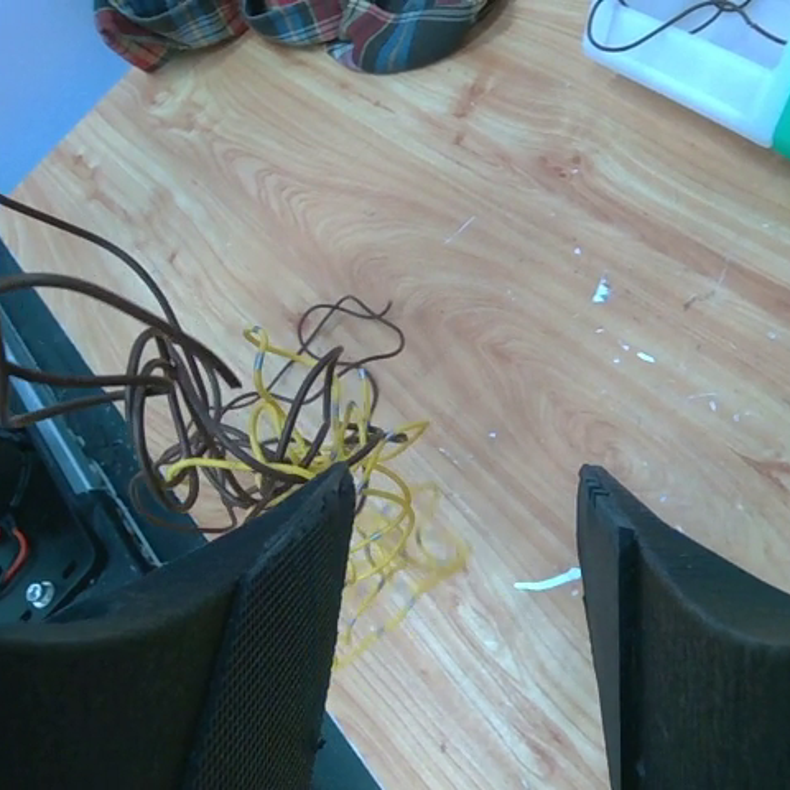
- nearest to the jaws — the white plastic bin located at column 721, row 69 or the plaid cloth located at column 387, row 37?
[1] the plaid cloth
[2] the white plastic bin
- 2
